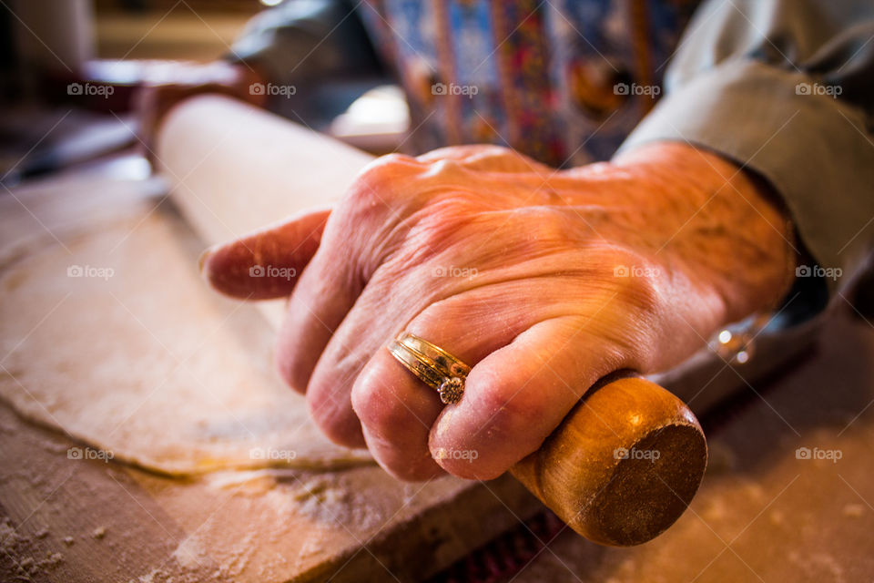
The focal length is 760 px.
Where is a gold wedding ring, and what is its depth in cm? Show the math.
Pixel: (431, 365)
Opposite edges: (395, 339), (463, 390)
Span in the image = √((463 − 395)² + (390 − 339)²) = 85 px
Real span ≈ 1.9 cm
Depth = focal length × real span / span in the image = 760 × 1.9 / 85 = 17.0 cm
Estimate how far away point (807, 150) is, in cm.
25.2
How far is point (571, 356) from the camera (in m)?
0.165
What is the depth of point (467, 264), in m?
0.186
